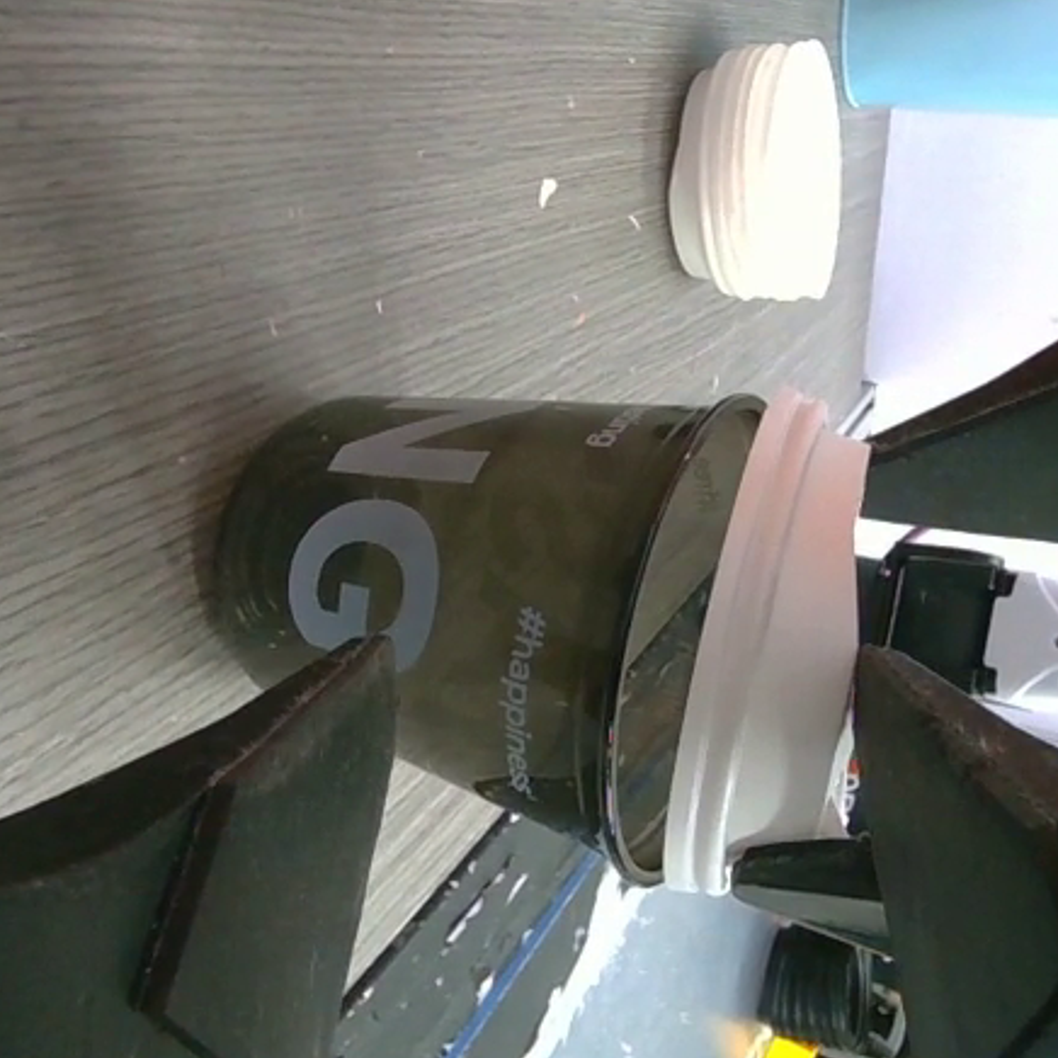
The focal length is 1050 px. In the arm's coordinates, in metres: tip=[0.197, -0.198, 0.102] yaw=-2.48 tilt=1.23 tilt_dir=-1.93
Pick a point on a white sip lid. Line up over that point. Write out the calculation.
White sip lid: pixel (770, 685)
Spot straight below the gripper: (590, 652)
Error right in the image ≈ 0.006 m
Error up in the image ≈ -0.004 m
Image right, in the arm's axes = (cos(yaw), sin(yaw)) = (cos(-2.48), sin(-2.48)) = (-0.789, -0.614)
Image up, in the arm's axes = (-sin(yaw), cos(yaw)) = (0.614, -0.789)
Move = error right * image right + error up * image up = 0.006 * (-0.789, -0.614) + (-0.004) * (0.614, -0.789) = (-0.007, -0.001) m
Goal = tip + move = (0.197, -0.198) + (-0.007, -0.001) = (0.190, -0.199) m
Length of the move = sqrt((-0.007)^2 + (-0.001)^2) = 0.007 m
Lined up before moving (within 0.02 m)? 0.007 < 0.02, so yes
